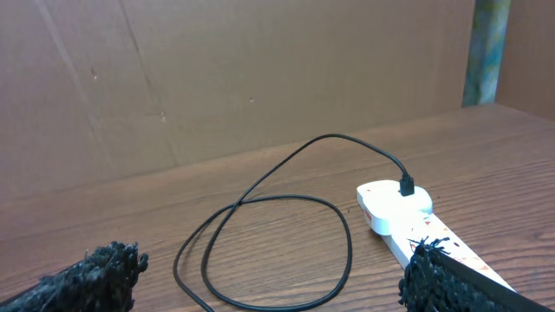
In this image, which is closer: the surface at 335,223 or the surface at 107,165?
surface at 335,223
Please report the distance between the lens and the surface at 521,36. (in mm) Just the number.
538
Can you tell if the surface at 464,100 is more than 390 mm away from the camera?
yes
